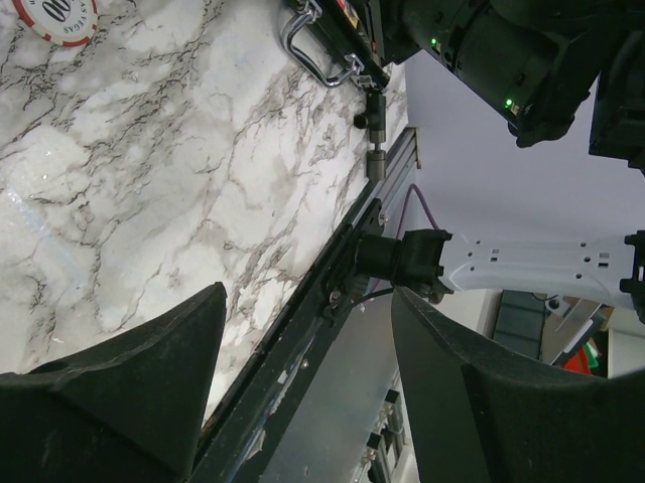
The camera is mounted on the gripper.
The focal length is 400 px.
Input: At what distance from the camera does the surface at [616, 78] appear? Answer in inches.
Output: about 7.1 inches
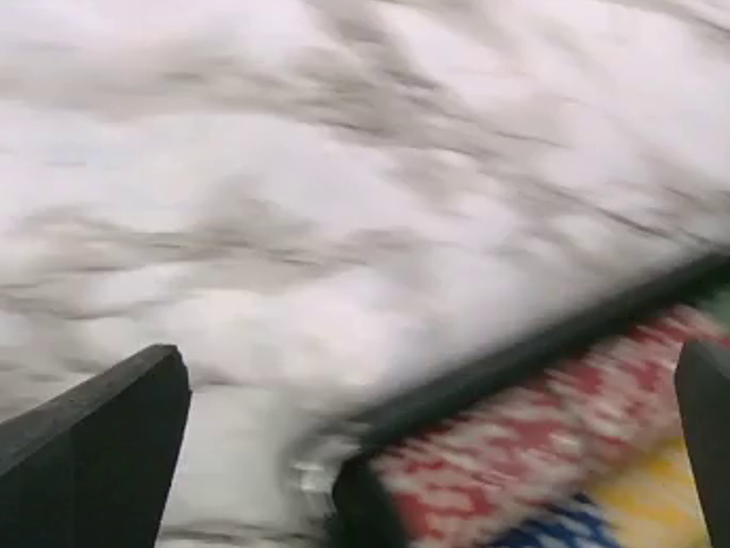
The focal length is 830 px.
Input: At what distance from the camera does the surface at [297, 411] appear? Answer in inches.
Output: about 11.3 inches
